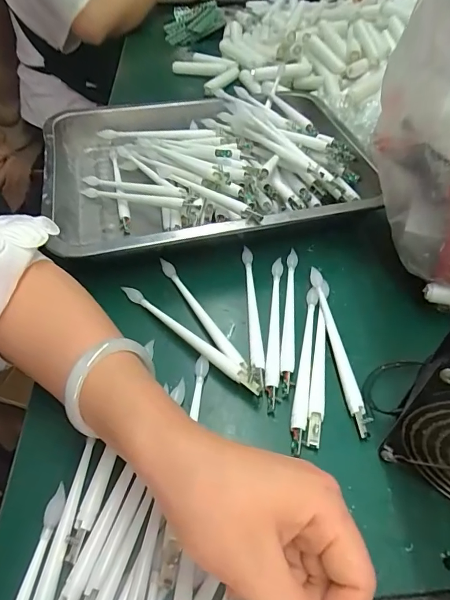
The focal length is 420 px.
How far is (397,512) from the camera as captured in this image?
0.908ft

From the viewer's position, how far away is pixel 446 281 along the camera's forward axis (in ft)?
1.14

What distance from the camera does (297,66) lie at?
60.8cm

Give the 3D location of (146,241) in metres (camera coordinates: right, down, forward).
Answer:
(-0.068, -0.051, 0.367)

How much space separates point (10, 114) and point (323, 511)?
109.8cm

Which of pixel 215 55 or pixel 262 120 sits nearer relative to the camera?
pixel 262 120

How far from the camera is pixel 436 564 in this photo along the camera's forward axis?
10.10 inches

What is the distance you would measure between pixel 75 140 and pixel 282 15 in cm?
44.9

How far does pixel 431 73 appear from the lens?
0.26 meters

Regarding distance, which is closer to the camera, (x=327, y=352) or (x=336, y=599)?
(x=336, y=599)

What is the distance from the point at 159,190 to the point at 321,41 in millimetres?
387

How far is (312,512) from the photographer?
0.19 meters

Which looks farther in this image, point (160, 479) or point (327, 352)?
point (327, 352)

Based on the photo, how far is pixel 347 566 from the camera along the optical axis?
0.18 meters

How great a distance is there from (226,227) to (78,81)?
679 millimetres

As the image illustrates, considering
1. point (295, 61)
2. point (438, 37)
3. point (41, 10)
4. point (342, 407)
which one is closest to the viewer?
point (438, 37)

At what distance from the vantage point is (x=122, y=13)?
0.78 metres

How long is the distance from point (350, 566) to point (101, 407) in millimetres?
141

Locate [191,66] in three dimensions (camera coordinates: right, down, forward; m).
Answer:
(-0.050, -0.354, 0.639)

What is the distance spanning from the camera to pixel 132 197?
439 millimetres

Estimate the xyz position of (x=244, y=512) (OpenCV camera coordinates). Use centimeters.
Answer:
(0.8, 9.1, 18.2)

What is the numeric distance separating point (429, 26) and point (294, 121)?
0.27 m

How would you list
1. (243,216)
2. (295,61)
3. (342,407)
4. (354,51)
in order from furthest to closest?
(295,61)
(354,51)
(243,216)
(342,407)
